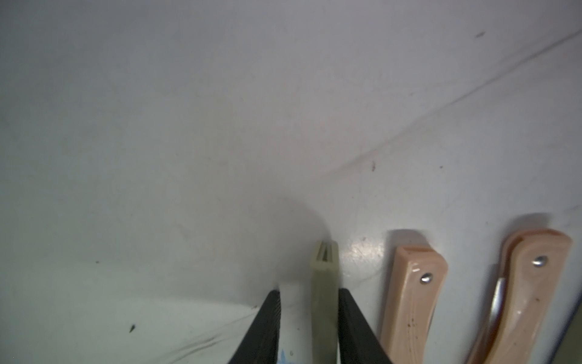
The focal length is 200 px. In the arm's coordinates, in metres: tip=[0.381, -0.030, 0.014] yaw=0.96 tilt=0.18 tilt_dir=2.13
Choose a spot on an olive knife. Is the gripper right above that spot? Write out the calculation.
Olive knife: at (325, 302)
Where the gripper would land: (301, 298)
Offset right in the image ≈ 0.007 m
Offset up in the image ≈ 0.016 m
Image right, in the arm's axes = (cos(yaw), sin(yaw)) = (cos(0.96), sin(0.96)) = (0.574, 0.819)
Image up, in the arm's axes = (-sin(yaw), cos(yaw)) = (-0.819, 0.574)
Move = offset right * image right + offset up * image up = 0.007 * (0.574, 0.819) + 0.016 * (-0.819, 0.574) = (-0.009, 0.015) m
Goal = tip + move = (0.381, -0.030) + (-0.009, 0.015) = (0.372, -0.015) m
Distance to move = sqrt((-0.009)^2 + 0.015^2) = 0.017 m
Lined up (within 0.02 m)? 0.017 < 0.02, so yes
